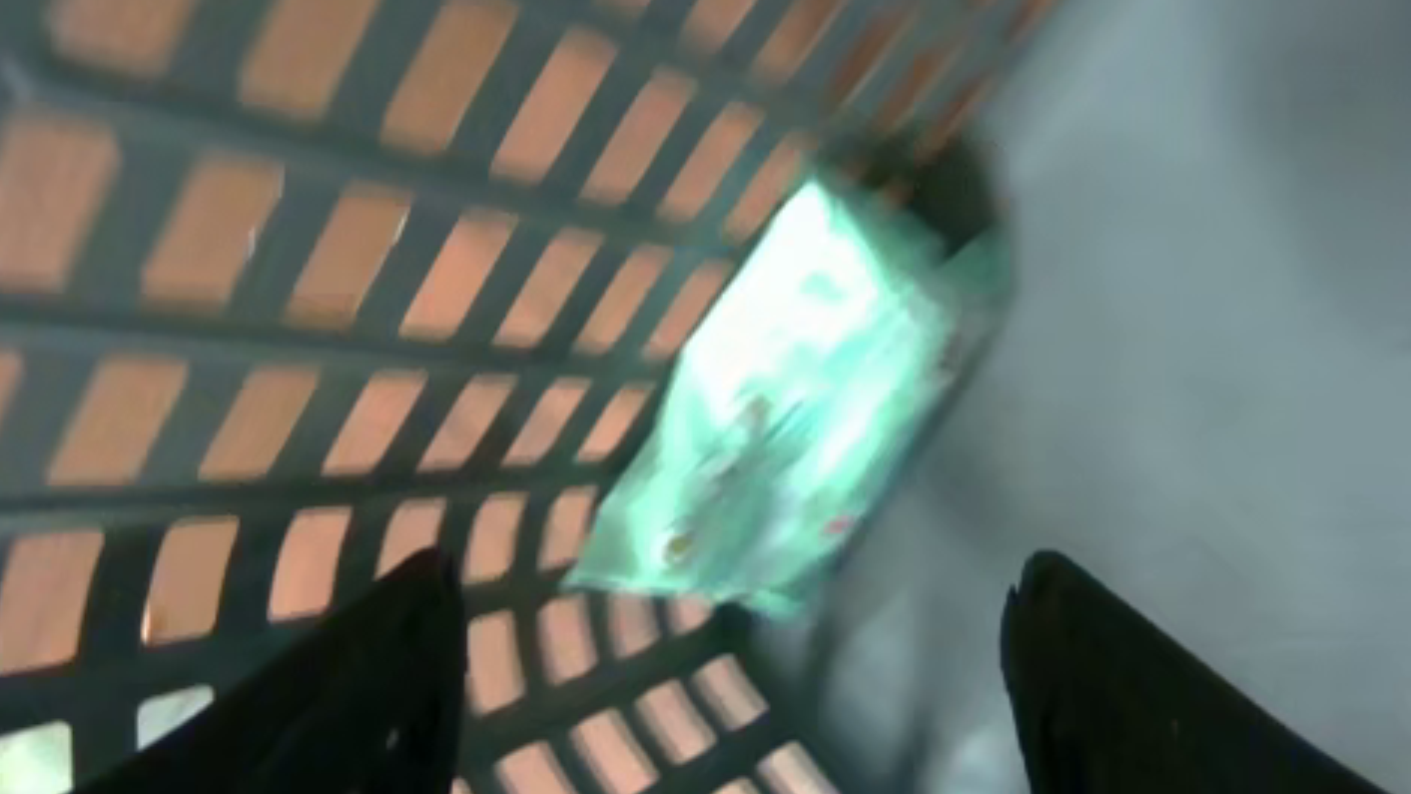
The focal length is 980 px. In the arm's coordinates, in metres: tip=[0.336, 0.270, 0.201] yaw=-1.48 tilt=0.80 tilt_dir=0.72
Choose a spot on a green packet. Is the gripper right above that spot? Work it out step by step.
Green packet: pixel (831, 343)
Where the gripper would land: (1092, 493)
Offset right in the image ≈ -0.046 m
Offset up in the image ≈ 0.036 m
Image right, in the arm's axes = (cos(yaw), sin(yaw)) = (cos(-1.48), sin(-1.48)) = (0.091, -0.996)
Image up, in the arm's axes = (-sin(yaw), cos(yaw)) = (0.996, 0.091)
Move = offset right × image right + offset up × image up = -0.046 × (0.091, -0.996) + 0.036 × (0.996, 0.091) = (0.032, 0.049) m
Target = tip + move = (0.336, 0.270) + (0.032, 0.049) = (0.368, 0.319) m
Length of the move = √(0.032² + 0.049²) = 0.059 m
Lined up (within 0.02 m)? 0.059 ≥ 0.02, so no
